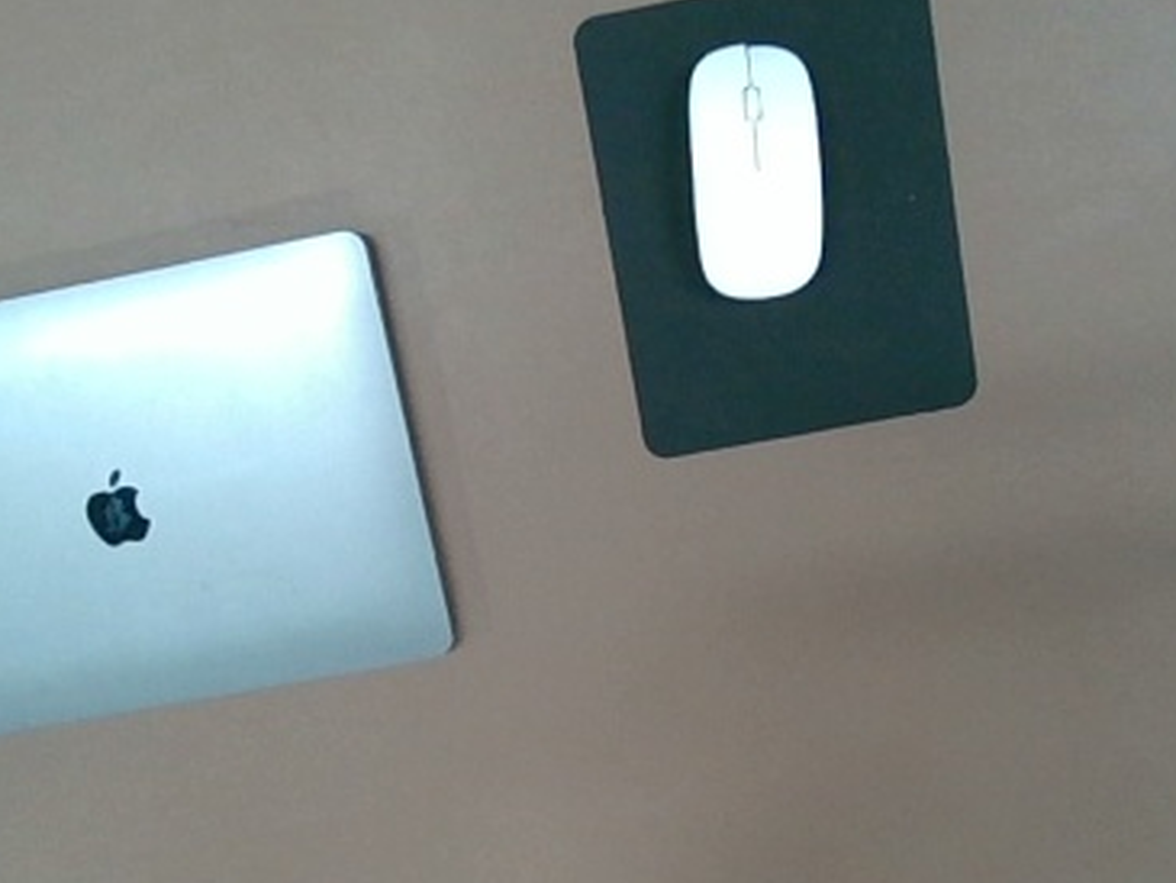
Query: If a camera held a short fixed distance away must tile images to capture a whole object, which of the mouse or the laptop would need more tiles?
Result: the laptop
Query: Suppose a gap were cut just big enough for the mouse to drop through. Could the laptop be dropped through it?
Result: no
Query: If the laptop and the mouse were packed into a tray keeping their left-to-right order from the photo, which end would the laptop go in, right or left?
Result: left
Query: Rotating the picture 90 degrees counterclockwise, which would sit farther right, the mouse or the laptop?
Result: the laptop
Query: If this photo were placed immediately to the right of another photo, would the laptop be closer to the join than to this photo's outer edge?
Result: yes
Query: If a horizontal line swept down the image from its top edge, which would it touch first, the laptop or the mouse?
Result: the mouse
